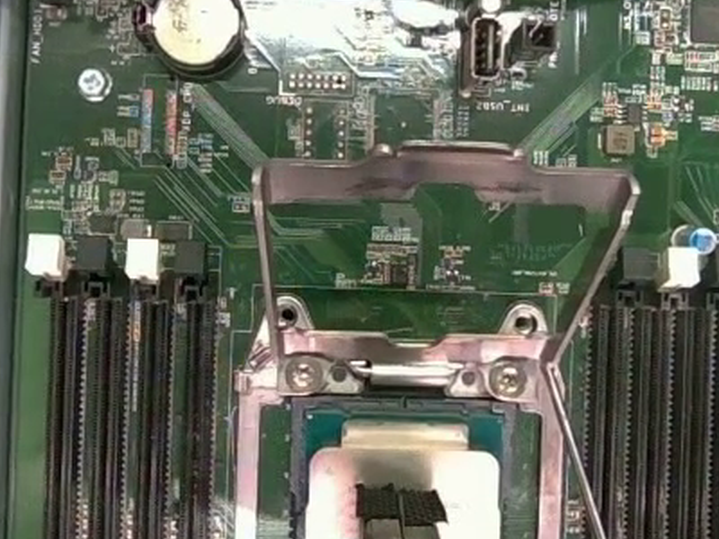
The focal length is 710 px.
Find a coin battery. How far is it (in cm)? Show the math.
Pixel: (195, 24)
Edge pixels: (135, 28), (245, 28)
Apparent size = 245 − 135 = 110 px
Real size ≈ 2.5 cm
Depth = focal length × real size / apparent size = 710 × 2.5 / 110 = 16.1 cm
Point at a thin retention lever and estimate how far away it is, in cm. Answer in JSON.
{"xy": [581, 466], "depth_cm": 16.5}
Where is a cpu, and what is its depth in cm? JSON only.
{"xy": [468, 487], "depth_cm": 16.0}
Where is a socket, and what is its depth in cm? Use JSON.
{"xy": [256, 491], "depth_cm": 16.6}
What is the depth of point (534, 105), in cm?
17.1
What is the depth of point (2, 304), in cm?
16.2
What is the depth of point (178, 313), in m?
0.164
